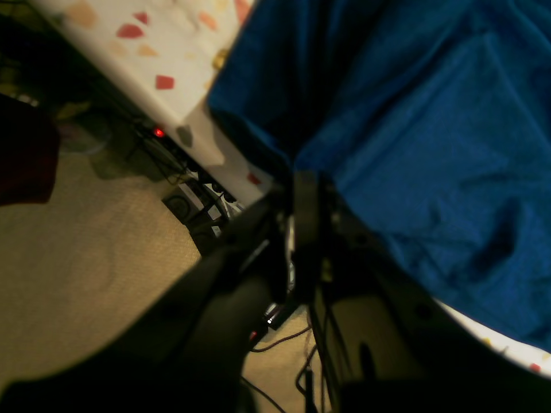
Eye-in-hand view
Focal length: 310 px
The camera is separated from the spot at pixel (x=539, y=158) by 16.1 cm.
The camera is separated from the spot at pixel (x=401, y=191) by 15.9 cm.
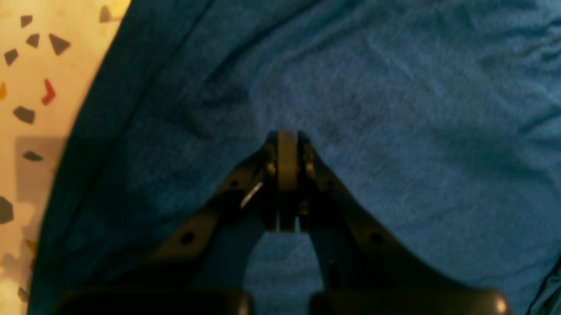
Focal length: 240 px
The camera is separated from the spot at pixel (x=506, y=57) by 17.8 cm.
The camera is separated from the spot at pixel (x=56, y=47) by 10.8 cm.
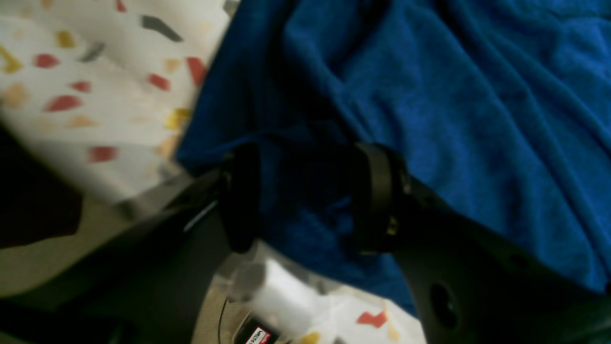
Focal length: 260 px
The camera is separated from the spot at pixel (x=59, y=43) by 11.4 cm.
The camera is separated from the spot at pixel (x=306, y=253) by 12.5 cm.
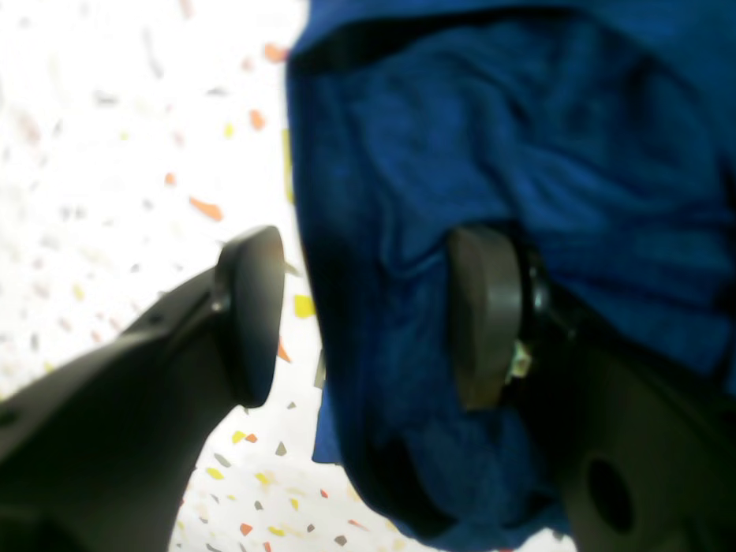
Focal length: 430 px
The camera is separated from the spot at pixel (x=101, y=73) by 19.0 cm.
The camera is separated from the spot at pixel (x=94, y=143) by 20.9 cm.
